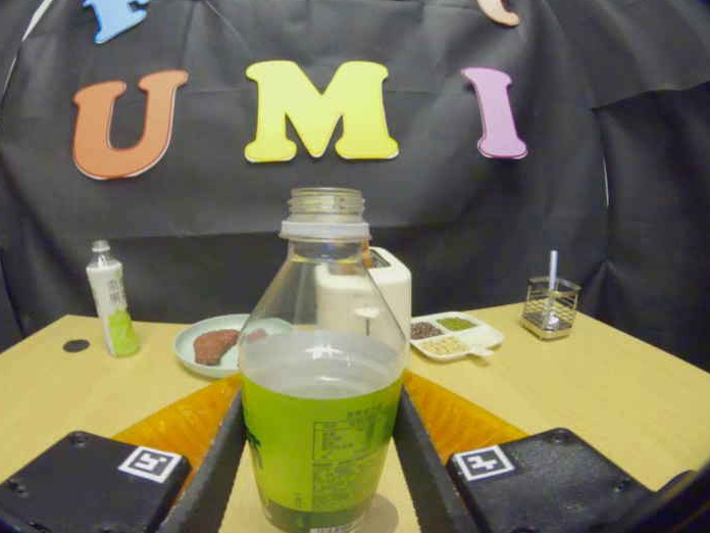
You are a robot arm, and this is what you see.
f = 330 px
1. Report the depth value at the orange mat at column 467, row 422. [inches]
Somewhere near 3.9 in.
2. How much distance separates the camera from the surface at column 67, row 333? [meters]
I'd say 0.463 m.
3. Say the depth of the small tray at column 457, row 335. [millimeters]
The camera is 547 mm from the small tray at column 457, row 335.
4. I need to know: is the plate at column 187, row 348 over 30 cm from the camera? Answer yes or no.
yes
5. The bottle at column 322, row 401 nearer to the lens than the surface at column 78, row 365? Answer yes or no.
yes
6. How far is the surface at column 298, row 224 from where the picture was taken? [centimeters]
About 11.2 cm from the camera.
